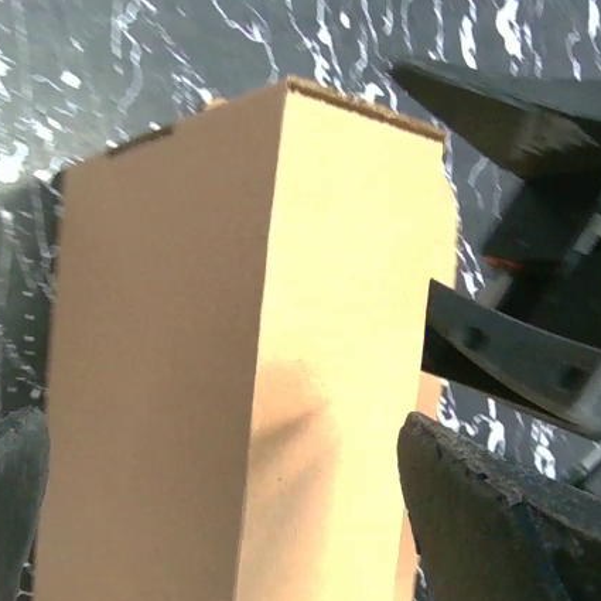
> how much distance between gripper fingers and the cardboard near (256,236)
approximately 4.4 centimetres
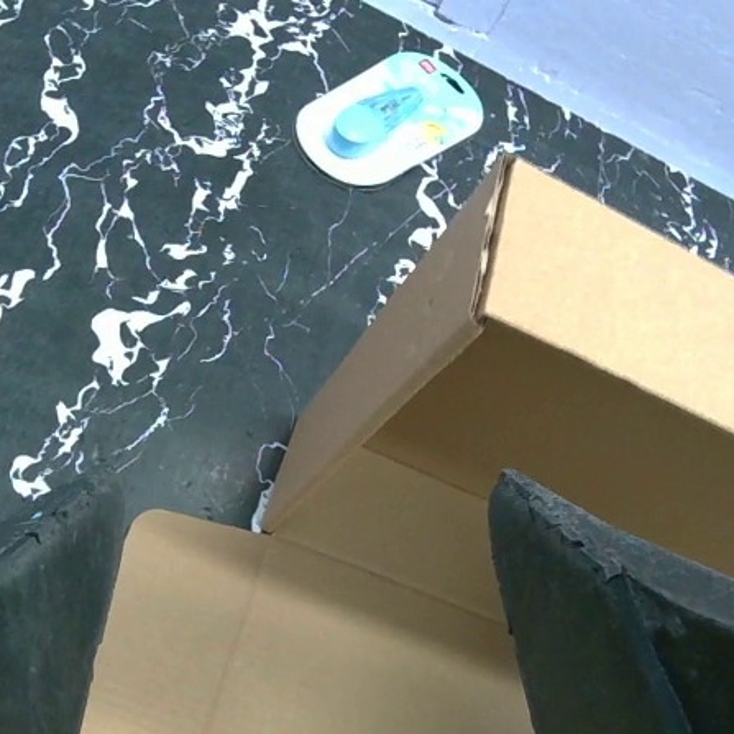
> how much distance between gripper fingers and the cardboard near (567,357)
approximately 7.5 centimetres
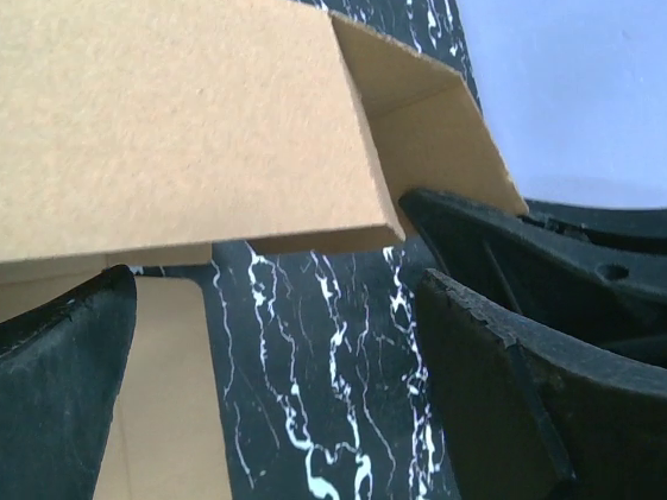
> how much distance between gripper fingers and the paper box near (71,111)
approximately 8.0 centimetres
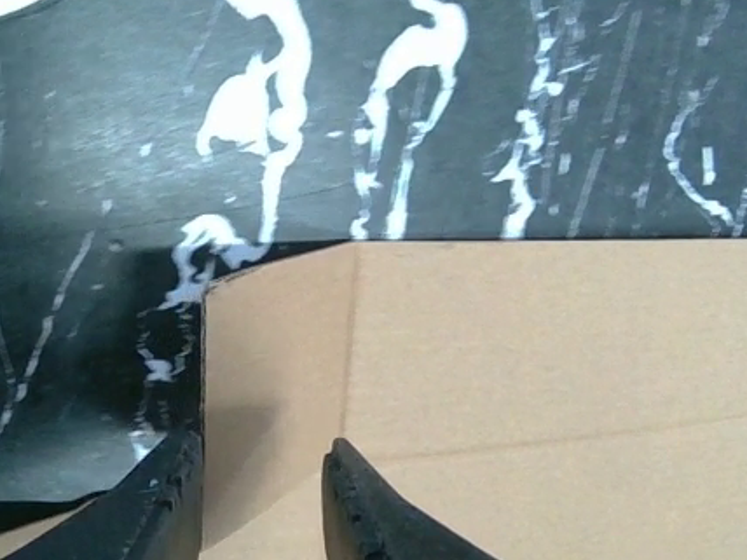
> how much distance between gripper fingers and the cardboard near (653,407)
approximately 14.8 centimetres
